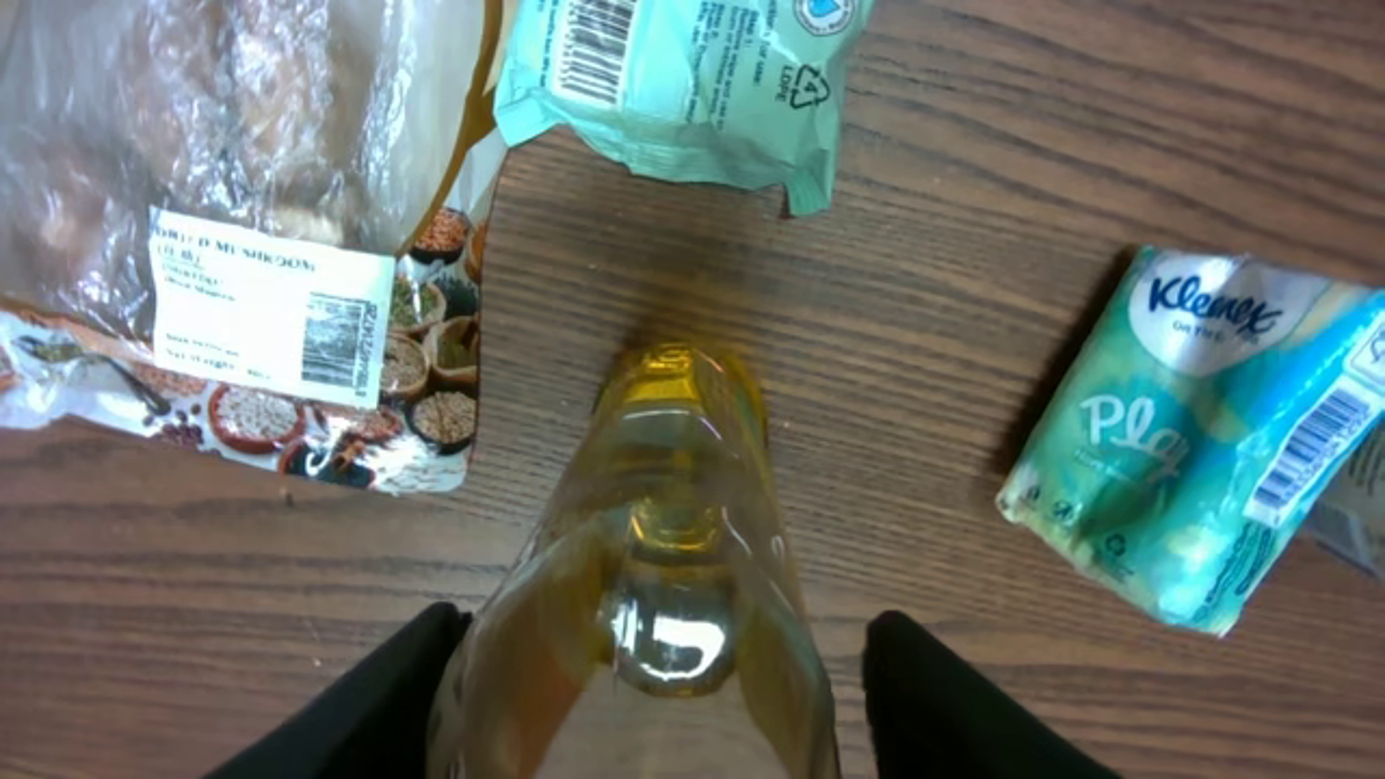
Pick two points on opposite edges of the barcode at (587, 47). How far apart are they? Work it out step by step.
Actual size ≈ 1.3 cm
Edge pixels: (564, 44), (624, 54)
Size in the image = √((624 − 564)² + (54 − 44)²) = 61 px
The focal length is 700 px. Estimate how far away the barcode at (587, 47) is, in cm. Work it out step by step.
Depth = focal length × actual size ÷ size in the image = 700 × 1.3 ÷ 61 = 14.9 cm
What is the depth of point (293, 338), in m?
0.159
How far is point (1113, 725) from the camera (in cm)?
21.0
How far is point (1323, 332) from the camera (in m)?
0.131
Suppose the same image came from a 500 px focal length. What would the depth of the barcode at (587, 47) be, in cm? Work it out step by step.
Depth = focal length × actual size ÷ size in the image = 500 × 1.3 ÷ 61 = 10.7 cm
